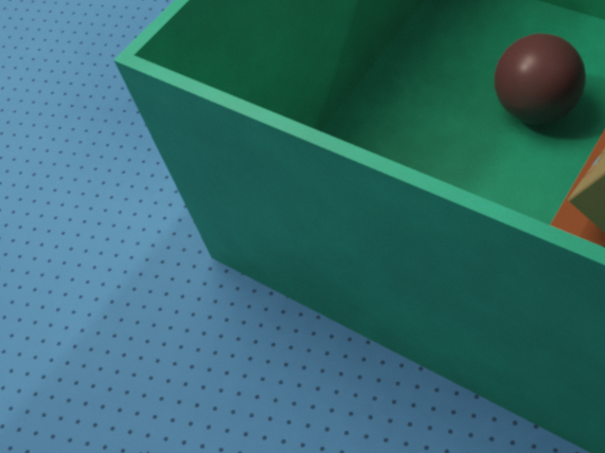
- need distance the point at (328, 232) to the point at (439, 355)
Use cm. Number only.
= 9.5
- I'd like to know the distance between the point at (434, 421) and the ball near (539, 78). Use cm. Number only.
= 21.2
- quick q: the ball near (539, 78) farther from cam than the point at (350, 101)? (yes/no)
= No
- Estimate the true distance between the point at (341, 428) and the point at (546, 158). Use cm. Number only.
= 21.3
